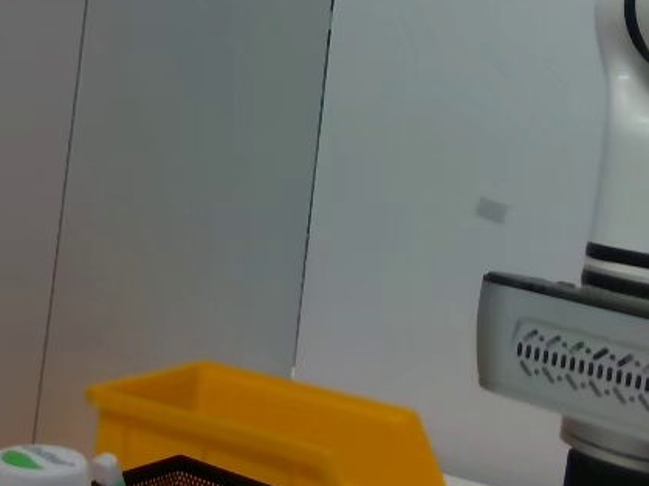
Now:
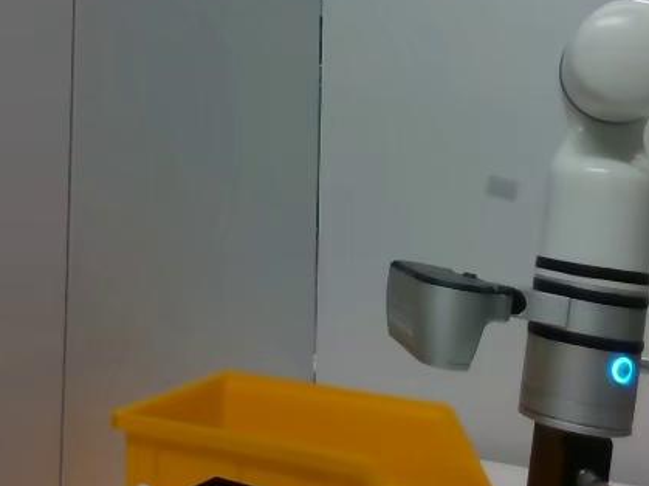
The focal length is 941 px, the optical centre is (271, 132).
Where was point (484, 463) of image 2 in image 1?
[447, 477]
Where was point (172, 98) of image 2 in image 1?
[176, 91]
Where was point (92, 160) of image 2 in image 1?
[92, 142]
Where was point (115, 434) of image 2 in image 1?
[89, 410]
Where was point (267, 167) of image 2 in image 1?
[262, 169]
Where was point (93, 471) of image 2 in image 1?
[65, 444]
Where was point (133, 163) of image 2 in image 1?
[132, 150]
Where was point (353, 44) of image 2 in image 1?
[359, 57]
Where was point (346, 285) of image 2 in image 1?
[330, 292]
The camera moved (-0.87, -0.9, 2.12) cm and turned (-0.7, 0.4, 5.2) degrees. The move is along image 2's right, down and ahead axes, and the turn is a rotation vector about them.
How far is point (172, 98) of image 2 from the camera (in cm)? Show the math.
In image 1: (176, 91)
Lens distortion: small
Corrected for the turn = (176, 91) rotated by (0.7, -0.4, -5.2) degrees = (165, 89)
Shift in y = 89 - 98 = -9 px, too small to triangulate
Estimated depth ≈ 77.1 cm
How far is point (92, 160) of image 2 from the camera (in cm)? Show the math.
In image 1: (92, 142)
Lens distortion: small
Corrected for the turn = (92, 142) rotated by (0.7, -0.4, -5.2) degrees = (86, 147)
Shift in y = 147 - 160 = -13 px
Pixels from centre = 147 - 132 = 15 px
Depth = (focal length * move down - pixels from centre * move ahead) / shift = (941 * (-0.9) - 15 * 2.12) / (-13) = (-846.9 - 31.8) / (-13) = -878.7 / (-13) = 67.6 cm
